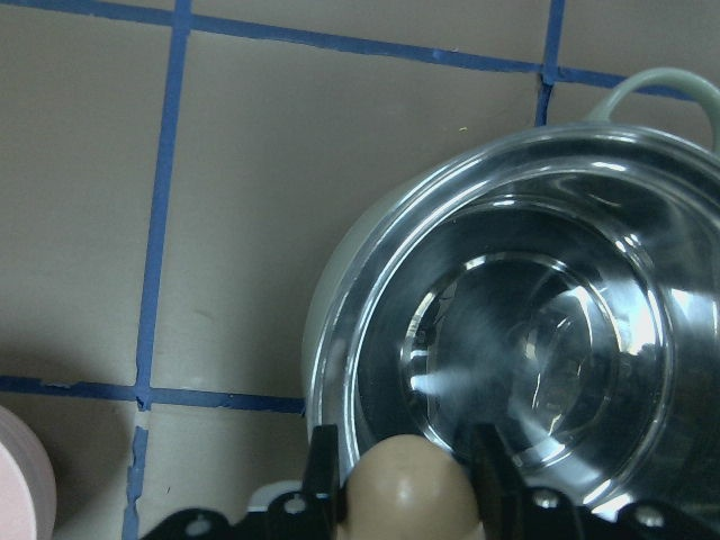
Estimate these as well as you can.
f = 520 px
1. From where this photo was taken, how far away is the surface at <24, 480>? Use metres. A rough figure will do.
~0.26m
2. distance camera the surface at <260, 273>
Use metres. A rough figure will do.
~0.34m
3. Camera distance of the surface at <354, 185>? Use metres. A rough figure will do.
~0.34m
